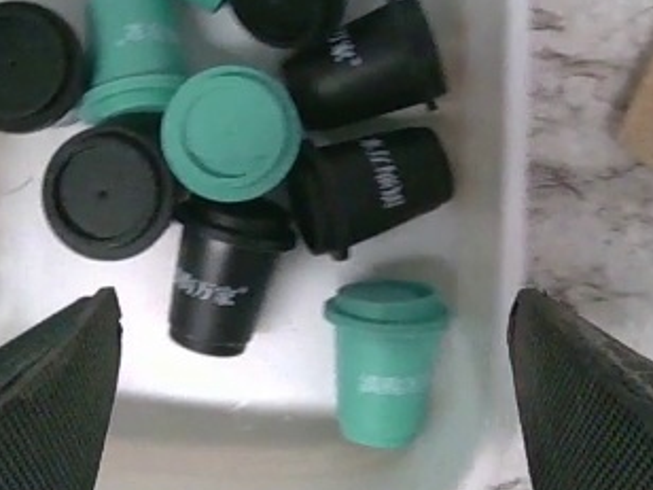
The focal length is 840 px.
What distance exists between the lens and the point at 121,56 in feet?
0.761

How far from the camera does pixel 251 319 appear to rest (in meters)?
0.243

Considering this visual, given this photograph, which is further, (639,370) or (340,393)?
(340,393)

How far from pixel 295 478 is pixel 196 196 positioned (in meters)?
0.088

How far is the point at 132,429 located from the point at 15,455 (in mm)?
169

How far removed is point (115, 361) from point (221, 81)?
9.6 centimetres

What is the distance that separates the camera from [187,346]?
0.241 meters

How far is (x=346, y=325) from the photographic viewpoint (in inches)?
9.11

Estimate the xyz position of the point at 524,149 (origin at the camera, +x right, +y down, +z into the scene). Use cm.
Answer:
(4.7, -2.3, 19.6)

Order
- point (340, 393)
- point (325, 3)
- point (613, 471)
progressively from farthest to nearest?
point (340, 393) > point (325, 3) > point (613, 471)

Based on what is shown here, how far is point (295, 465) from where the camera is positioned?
25.5 centimetres

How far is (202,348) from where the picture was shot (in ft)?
0.790

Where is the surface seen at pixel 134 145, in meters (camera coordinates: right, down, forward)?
(-0.051, -0.027, 0.221)

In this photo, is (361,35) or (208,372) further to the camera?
(208,372)

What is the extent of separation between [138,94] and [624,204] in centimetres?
15.2

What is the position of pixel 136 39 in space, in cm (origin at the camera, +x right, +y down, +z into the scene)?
(-5.4, -5.8, 23.3)

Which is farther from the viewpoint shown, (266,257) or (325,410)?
(325,410)

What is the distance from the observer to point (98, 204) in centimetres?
22.2

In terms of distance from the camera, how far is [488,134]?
0.214 m

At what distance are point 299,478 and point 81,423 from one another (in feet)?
0.427

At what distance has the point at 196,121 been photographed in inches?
8.73

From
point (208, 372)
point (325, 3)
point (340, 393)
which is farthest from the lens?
point (208, 372)

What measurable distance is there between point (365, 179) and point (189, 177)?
0.158 feet
